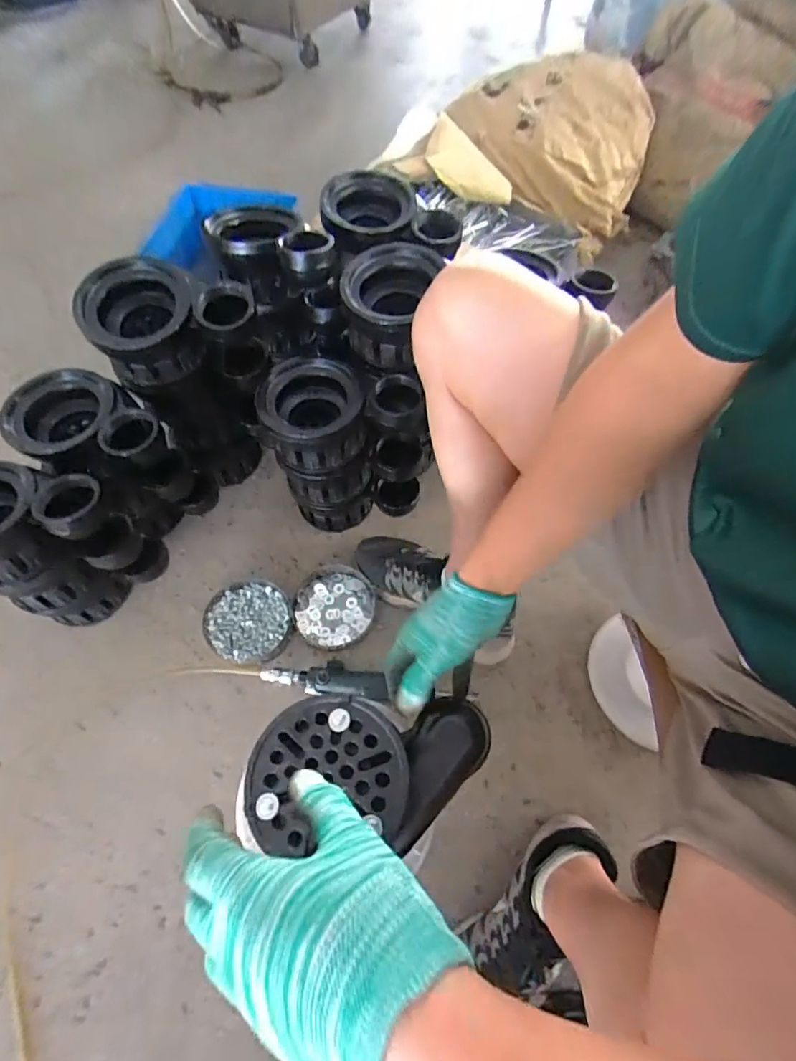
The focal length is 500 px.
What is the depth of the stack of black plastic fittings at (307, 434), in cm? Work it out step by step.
Endpoints: (306, 358), (323, 531)
True span ≈ 28.2 cm
Apparent span = √((323 - 306)² + (531 - 358)²) = 174 px
Depth = focal length · true span / apparent span = 500 · 28.2 / 174 = 81.0 cm
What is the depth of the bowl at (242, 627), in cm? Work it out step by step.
Endpoints: (202, 623), (293, 623)
True span ≈ 14.6 cm
Apparent span = 293 - 202 = 91 px
Depth = focal length · true span / apparent span = 500 · 14.6 / 91 = 80.2 cm
